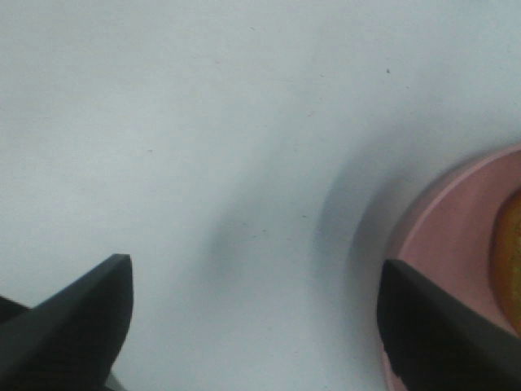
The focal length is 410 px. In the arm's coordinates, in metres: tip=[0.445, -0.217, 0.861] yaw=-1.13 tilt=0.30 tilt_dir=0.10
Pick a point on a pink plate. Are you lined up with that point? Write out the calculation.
Pink plate: pixel (455, 245)
Where the gripper would land: (235, 219)
Gap right in the picture ~ 0.126 m
Gap up in the picture ~ -0.014 m
Picture right, in the arm's axes = (cos(yaw), sin(yaw)) = (cos(-1.13), sin(-1.13)) = (0.427, -0.904)
Picture up, in the arm's axes = (-sin(yaw), cos(yaw)) = (0.904, 0.427)
Move = gap right * picture right + gap up * picture up = 0.126 * (0.427, -0.904) + (-0.014) * (0.904, 0.427) = (0.041, -0.120) m
Target = tip + move = (0.445, -0.217) + (0.041, -0.120) = (0.486, -0.337) m
Length of the move = sqrt(0.041**2 + (-0.120)**2) = 0.127 m
Lined up (within 0.02 m)? 0.127 >= 0.02, so no
